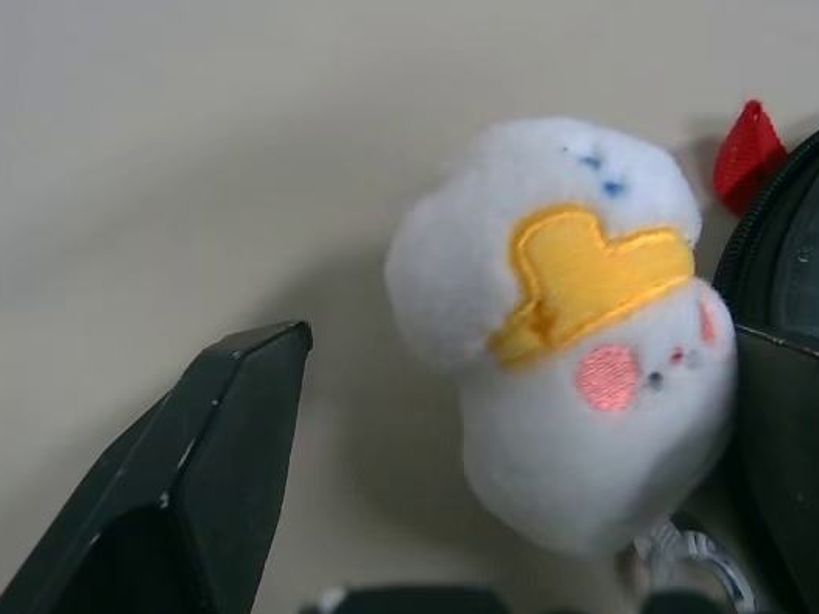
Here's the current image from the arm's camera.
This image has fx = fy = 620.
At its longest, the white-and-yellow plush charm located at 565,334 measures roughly 0.06 m.
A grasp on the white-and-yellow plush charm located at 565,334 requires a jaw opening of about 0.04 m.
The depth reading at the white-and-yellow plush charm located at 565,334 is 0.08 m.
